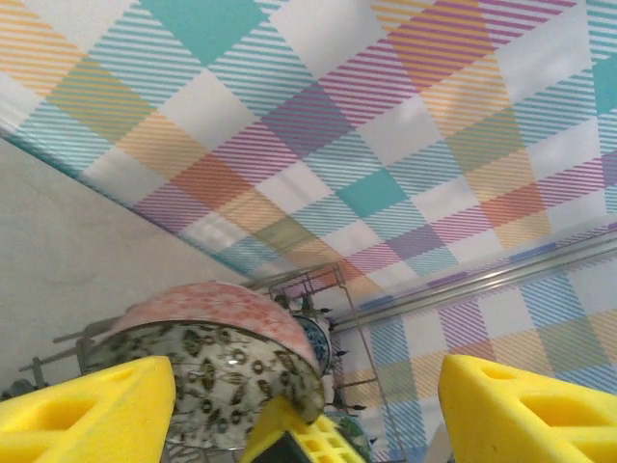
### Check which of the point at (314, 116) and the point at (493, 169) is farther from the camera.
The point at (493, 169)

### I want to know how far the point at (446, 292) is from the camera. (in millimeters) A rough figure will do.
848 mm

### Any idea how far the point at (333, 70) is from the point at (362, 250) (millimeters)? A rough figure will do.
381 mm

